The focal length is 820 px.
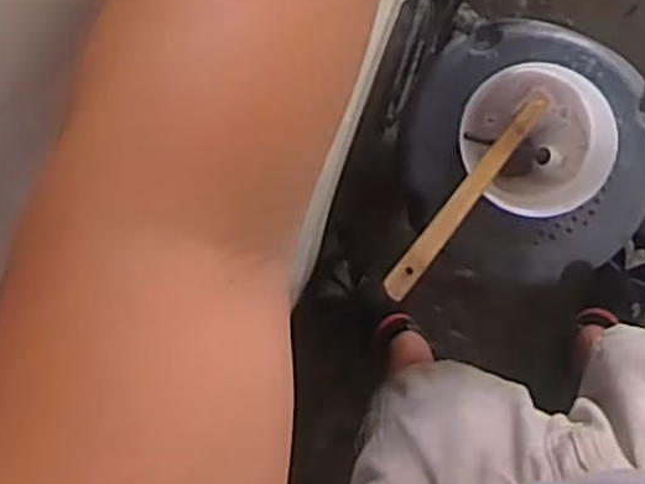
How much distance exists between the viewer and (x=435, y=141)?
996mm

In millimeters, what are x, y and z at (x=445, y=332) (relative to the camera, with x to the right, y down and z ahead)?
(227, 166, 1498)

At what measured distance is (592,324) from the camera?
4.330 ft

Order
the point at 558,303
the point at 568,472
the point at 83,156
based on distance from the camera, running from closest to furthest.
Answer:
the point at 83,156, the point at 568,472, the point at 558,303

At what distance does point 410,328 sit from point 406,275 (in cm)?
71.0

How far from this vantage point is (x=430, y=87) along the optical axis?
3.238 feet

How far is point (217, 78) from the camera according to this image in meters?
0.239

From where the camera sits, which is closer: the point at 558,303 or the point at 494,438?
the point at 494,438

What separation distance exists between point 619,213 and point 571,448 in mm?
394

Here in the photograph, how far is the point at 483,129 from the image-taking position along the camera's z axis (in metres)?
0.932

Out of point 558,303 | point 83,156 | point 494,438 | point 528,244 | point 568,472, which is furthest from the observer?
point 558,303

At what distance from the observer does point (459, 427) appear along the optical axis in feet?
2.691

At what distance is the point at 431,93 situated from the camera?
0.987 metres

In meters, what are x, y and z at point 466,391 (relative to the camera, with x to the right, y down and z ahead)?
(0.163, 0.168, 0.921)

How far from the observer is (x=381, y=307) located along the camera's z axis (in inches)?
56.68

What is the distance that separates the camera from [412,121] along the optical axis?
3.266 ft

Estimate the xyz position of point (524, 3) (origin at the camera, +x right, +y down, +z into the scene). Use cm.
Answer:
(35.0, -41.5, 136.7)

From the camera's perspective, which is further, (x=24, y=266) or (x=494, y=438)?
(x=494, y=438)

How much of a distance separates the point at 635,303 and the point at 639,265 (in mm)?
69

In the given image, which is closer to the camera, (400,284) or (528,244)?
(400,284)

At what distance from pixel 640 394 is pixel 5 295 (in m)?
0.661

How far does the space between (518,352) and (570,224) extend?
493mm

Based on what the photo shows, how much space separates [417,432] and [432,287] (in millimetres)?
603
